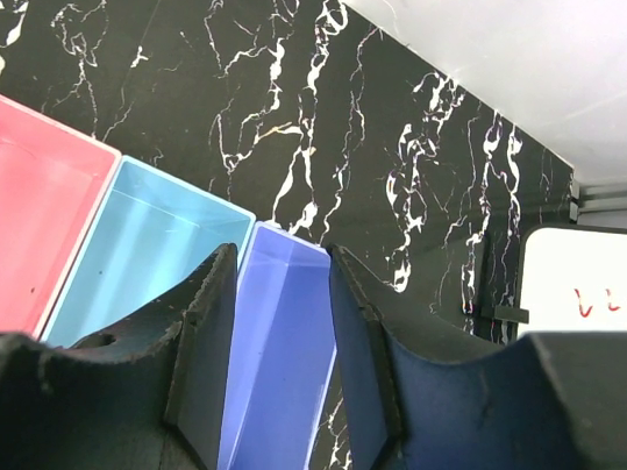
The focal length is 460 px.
Say how far the tool tip is from the pink bin seen at (x=8, y=185). -> approx. 174 mm
Say how far the tool tip is from the light blue bin seen at (x=156, y=227). -> approx. 151 mm
